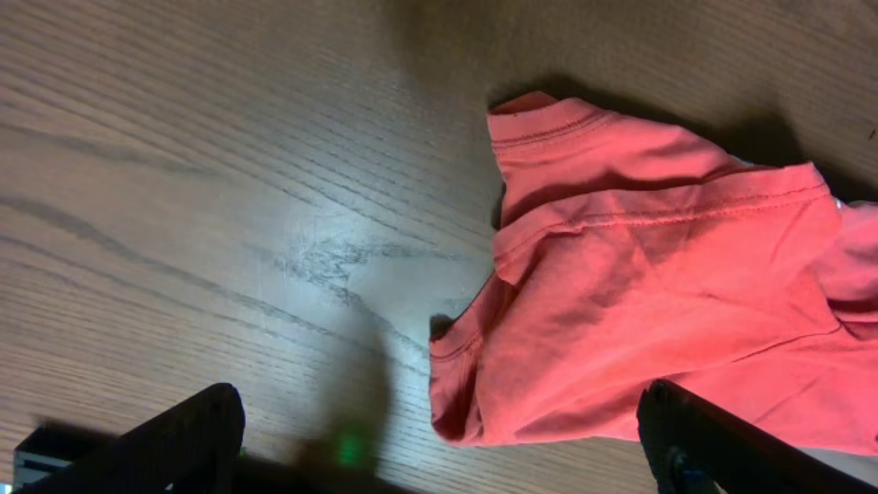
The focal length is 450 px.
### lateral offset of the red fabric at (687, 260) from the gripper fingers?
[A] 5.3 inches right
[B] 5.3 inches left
[A] 5.3 inches right

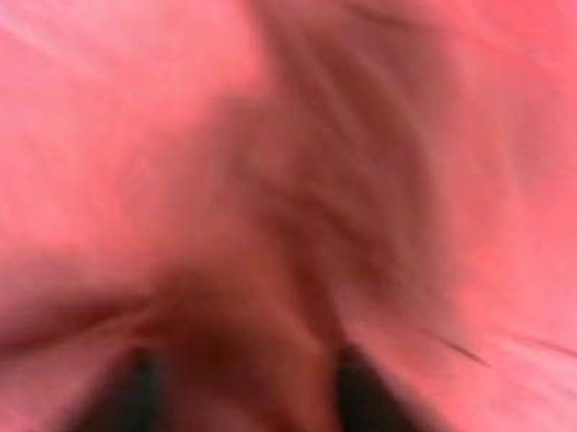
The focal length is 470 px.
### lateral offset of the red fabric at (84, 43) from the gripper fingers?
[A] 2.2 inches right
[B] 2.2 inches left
[B] 2.2 inches left

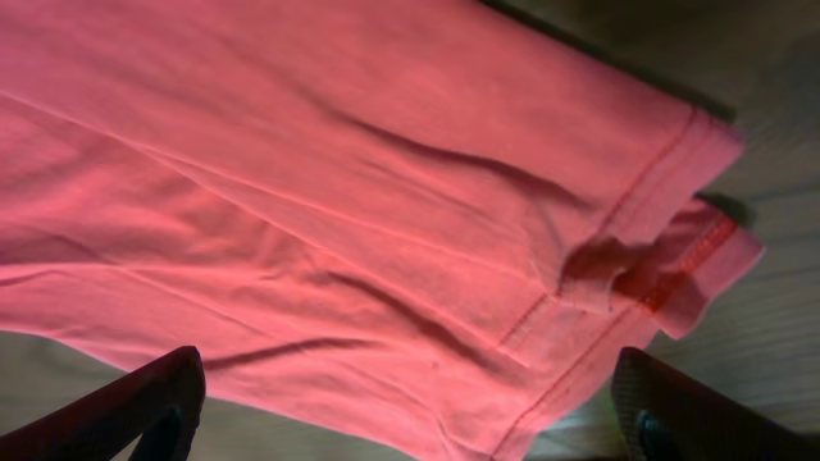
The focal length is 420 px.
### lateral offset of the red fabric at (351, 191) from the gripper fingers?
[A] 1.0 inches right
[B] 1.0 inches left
[B] 1.0 inches left

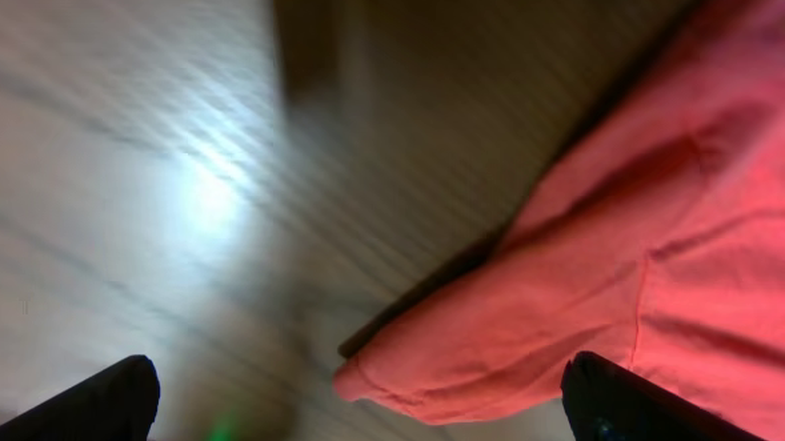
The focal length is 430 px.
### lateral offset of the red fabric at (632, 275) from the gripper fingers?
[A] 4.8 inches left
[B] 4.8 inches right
[B] 4.8 inches right

